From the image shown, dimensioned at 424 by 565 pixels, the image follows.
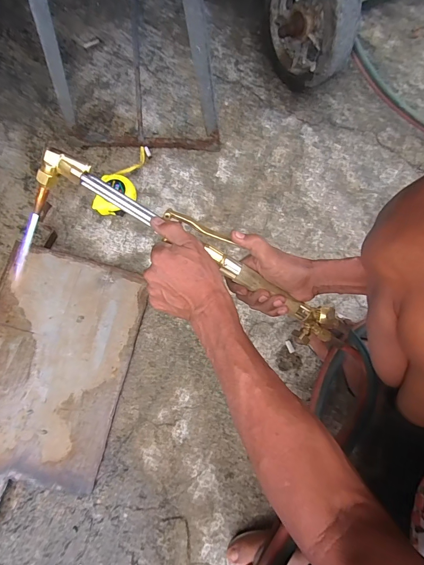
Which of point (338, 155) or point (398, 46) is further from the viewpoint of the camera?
point (398, 46)

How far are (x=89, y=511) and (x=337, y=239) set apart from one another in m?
0.66

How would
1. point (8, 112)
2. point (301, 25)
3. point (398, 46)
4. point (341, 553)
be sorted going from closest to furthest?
point (341, 553) < point (301, 25) < point (8, 112) < point (398, 46)

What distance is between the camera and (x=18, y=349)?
536mm

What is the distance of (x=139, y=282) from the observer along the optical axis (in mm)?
608

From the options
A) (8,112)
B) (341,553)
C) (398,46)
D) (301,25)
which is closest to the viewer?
(341,553)

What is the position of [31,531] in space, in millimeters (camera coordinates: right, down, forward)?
(-294, 405, 499)

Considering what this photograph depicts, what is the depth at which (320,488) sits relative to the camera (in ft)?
0.84

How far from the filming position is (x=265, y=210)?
0.67 m

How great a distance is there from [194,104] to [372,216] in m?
0.46

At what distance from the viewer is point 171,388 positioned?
0.57 m

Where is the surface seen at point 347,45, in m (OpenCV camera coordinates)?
(0.241, -0.423, 0.591)

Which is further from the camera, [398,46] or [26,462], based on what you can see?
[398,46]

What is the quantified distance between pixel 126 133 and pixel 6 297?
16.56 inches

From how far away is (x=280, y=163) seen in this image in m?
0.69

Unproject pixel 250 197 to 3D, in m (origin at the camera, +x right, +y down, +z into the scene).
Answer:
(0.078, -0.175, 0.674)

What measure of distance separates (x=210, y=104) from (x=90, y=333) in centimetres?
46.8

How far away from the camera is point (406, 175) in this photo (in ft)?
2.26

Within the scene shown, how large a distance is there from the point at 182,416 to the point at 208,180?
0.47 meters

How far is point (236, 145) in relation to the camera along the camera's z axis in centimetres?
70.7

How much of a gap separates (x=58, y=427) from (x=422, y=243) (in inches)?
22.53

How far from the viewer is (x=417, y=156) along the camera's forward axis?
701 mm

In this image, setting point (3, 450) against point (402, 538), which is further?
point (3, 450)
